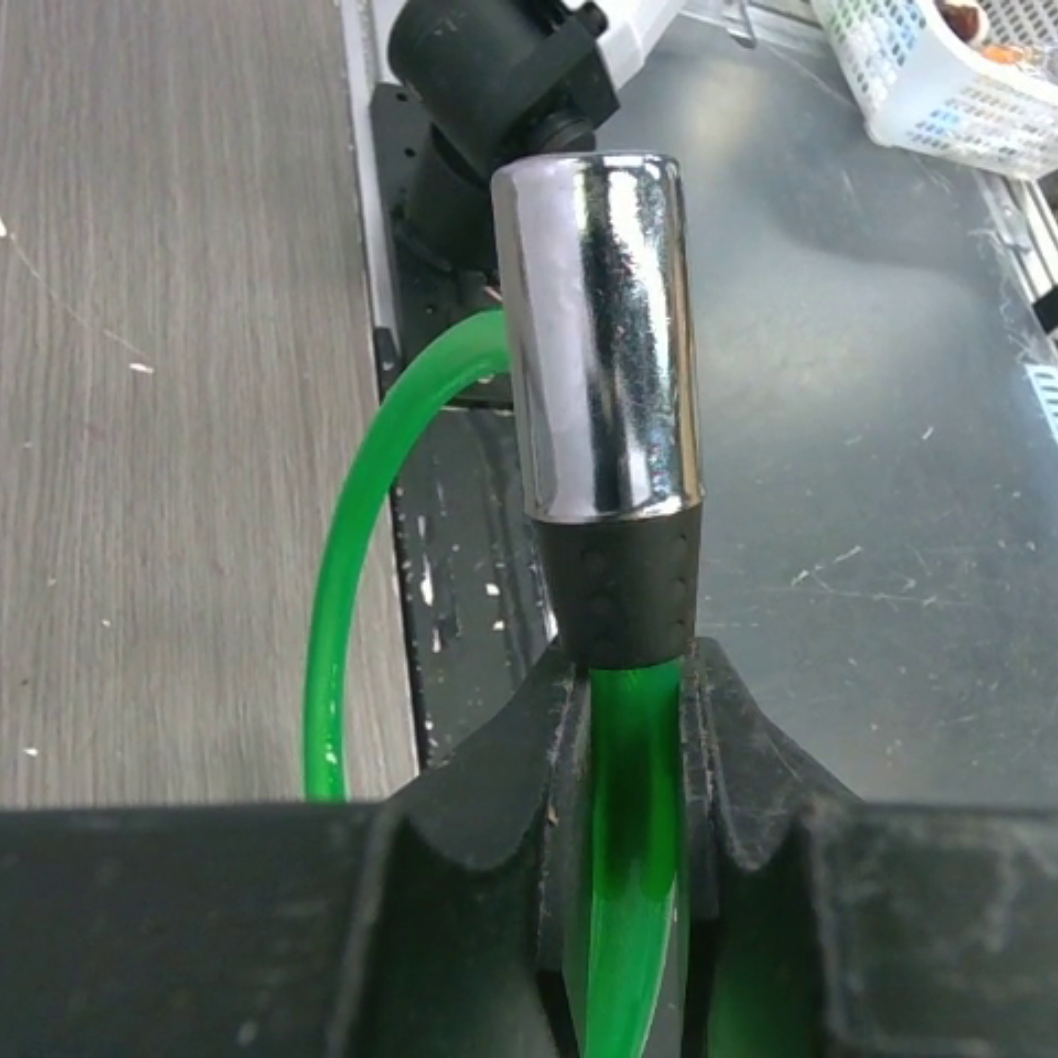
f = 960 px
length the chrome cylinder seen at (589, 208) please
Give it in centimeters. Round it. Digits only.
4
How wide do my fingers need to spread to hold the chrome cylinder seen at (589, 208) (centimeters)? Round it. Digits only.
2
